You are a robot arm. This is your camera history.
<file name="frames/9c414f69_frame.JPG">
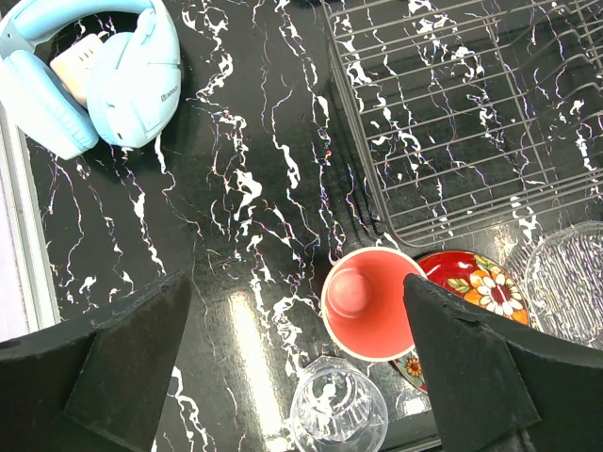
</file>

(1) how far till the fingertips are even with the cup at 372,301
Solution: 117 mm
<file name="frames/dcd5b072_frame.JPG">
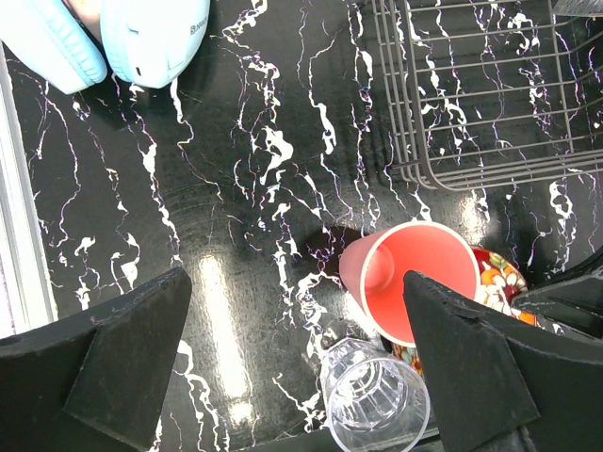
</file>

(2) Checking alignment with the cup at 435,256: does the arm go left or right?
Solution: right
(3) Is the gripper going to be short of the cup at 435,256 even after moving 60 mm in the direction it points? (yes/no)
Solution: yes
